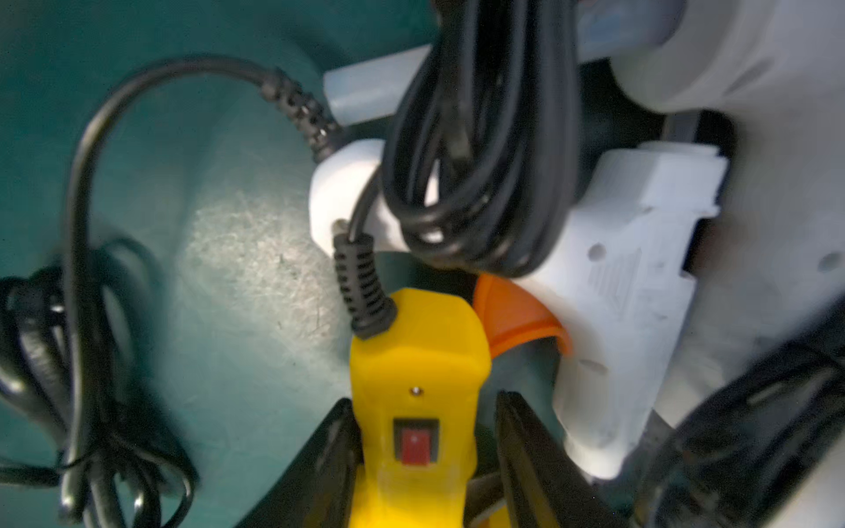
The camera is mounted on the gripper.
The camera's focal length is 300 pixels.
<question>Are the gripper fingertips closer than 30 millimetres to the white glue gun at [616, 283]?
A) No
B) Yes</question>
<answer>A) No</answer>
<question>Along the gripper frame's vertical axis, how far is the yellow glue gun at [413, 412] from where the gripper points?
A) 25 millimetres down
B) 25 millimetres up</question>
<answer>B) 25 millimetres up</answer>
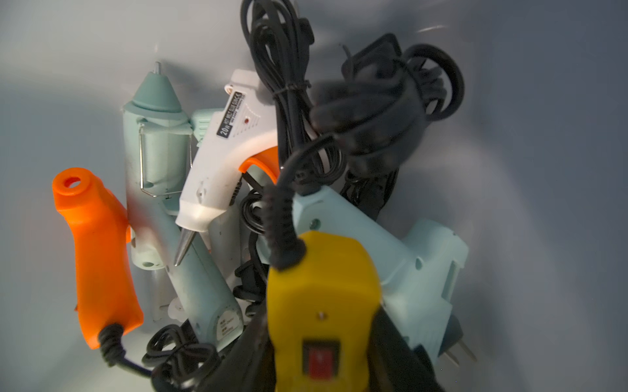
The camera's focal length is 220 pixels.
<question>Are the gripper fingertips closer than 90 millimetres to the yellow glue gun at [322, 291]?
A) No
B) Yes</question>
<answer>B) Yes</answer>
<question>Along the gripper frame's vertical axis, how far is the orange-triggered white glue gun at [231, 142] from where the gripper points?
A) 54 millimetres down
B) 54 millimetres up</question>
<answer>B) 54 millimetres up</answer>
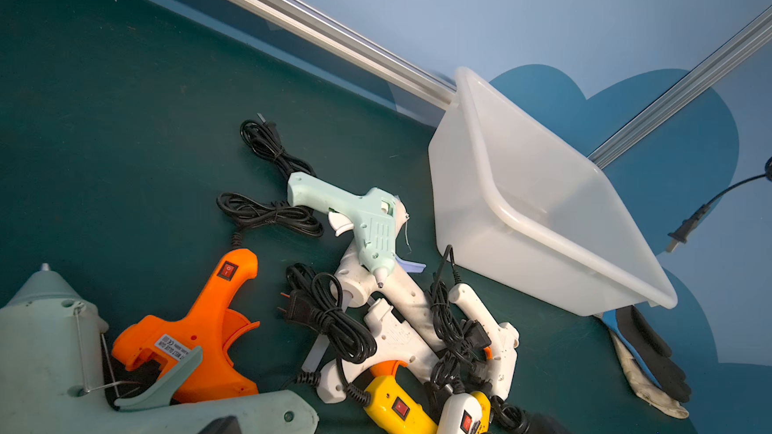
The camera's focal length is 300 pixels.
<question>Are the gripper fingertips closer than 100 millimetres to the bigger pale green gun at [62, 377]?
A) No
B) Yes</question>
<answer>A) No</answer>
